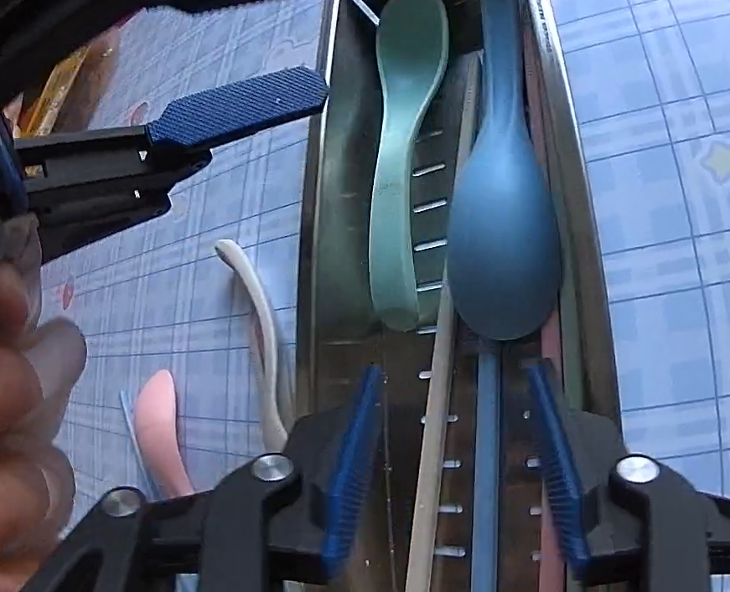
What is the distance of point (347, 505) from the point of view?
0.08 metres

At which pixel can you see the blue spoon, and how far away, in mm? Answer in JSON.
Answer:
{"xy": [500, 217], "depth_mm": 149}

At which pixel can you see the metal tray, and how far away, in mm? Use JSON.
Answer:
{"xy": [570, 201], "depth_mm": 121}

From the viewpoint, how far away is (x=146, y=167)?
14.3 cm

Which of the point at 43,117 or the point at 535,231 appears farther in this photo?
the point at 43,117

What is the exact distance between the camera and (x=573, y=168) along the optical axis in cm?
12.1

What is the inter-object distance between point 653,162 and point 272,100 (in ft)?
0.41

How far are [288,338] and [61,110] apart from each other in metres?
0.40

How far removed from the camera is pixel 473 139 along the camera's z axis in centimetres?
18.6

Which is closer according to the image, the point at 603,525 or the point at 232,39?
the point at 603,525

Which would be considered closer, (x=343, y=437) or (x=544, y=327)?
(x=343, y=437)

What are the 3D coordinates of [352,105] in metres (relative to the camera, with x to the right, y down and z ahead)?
(-0.006, -0.075, 0.196)

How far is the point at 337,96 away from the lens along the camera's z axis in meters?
0.19

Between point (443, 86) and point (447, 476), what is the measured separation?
5.98 inches

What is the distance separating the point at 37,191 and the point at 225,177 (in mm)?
162

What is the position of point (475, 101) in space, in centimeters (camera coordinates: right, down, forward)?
(4.2, -7.6, 18.8)

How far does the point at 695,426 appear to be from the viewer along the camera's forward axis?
124mm

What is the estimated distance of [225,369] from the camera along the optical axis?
244 millimetres

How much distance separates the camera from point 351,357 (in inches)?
6.97
